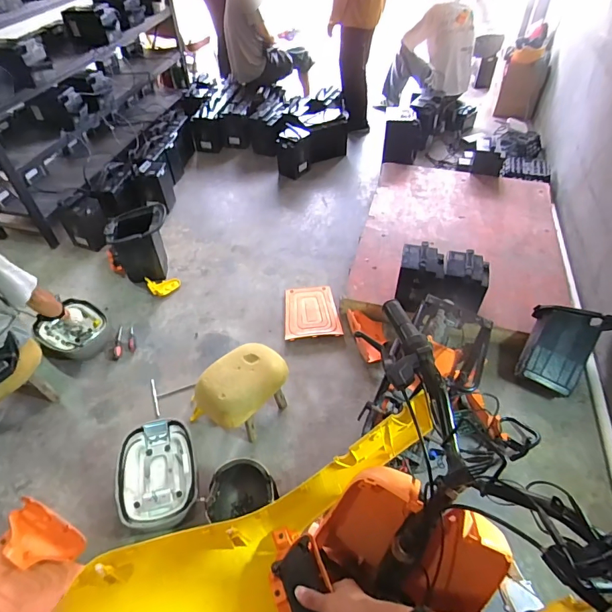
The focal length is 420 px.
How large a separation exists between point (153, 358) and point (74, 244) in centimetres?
106.1

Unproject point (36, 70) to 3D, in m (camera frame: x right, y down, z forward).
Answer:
(-1.339, -1.170, 2.062)

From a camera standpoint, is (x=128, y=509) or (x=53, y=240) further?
(x=53, y=240)

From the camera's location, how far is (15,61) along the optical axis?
78.05 inches

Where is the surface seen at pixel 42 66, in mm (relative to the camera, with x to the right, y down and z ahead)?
(-1326, -1208, 2088)

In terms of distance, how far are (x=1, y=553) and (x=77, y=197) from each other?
5.760ft

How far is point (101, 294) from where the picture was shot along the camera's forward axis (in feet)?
7.181

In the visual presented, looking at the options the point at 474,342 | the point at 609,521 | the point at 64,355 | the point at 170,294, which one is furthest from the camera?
the point at 170,294

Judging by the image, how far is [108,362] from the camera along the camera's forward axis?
1901mm

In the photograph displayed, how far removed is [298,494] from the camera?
29.47 inches

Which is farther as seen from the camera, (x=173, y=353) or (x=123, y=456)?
(x=173, y=353)

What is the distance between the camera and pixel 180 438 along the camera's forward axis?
5.113 feet

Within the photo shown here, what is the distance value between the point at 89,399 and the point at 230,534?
1338 mm

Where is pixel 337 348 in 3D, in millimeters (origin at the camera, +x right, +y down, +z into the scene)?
(150, 204, 1979)

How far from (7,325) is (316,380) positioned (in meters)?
1.187

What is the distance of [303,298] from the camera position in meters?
2.130

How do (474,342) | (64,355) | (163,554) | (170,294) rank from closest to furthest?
1. (163,554)
2. (474,342)
3. (64,355)
4. (170,294)

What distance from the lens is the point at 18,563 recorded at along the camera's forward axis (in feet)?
4.352

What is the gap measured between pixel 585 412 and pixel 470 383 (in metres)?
0.904

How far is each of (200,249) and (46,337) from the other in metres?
0.922

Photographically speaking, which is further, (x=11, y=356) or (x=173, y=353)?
(x=173, y=353)

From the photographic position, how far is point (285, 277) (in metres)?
2.247

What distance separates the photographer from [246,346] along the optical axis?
160.4cm
